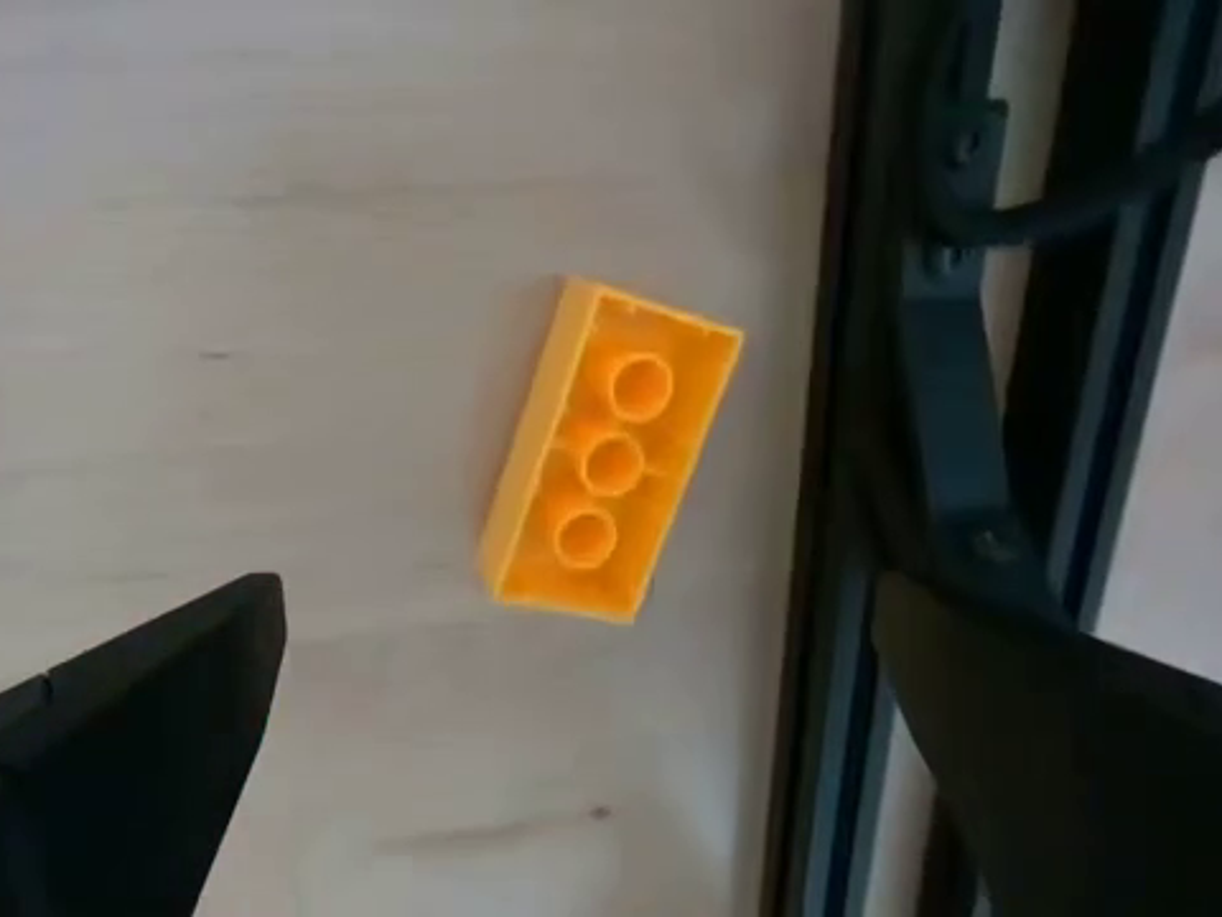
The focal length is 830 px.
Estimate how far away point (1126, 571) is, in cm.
22.9
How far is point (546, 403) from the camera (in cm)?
16.7
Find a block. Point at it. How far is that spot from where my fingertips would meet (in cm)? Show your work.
Where the fingertips would meet: pixel (577, 605), depth ≈ 10.9 cm
Block: pixel (637, 360), depth ≈ 16.1 cm
Ahead = object depth - fingertip depth = 16.1 - 10.9 = 5.2 cm
Right of the fingertips ≈ 1.7 cm
Down from the fingertips ≈ -3.9 cm
Total distance = sqrt(ahead^2 + right^2 + down^2) = sqrt(5.2^2 + 1.7^2 + (-3.9)^2) = 6.7 cm
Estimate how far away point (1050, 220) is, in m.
0.160
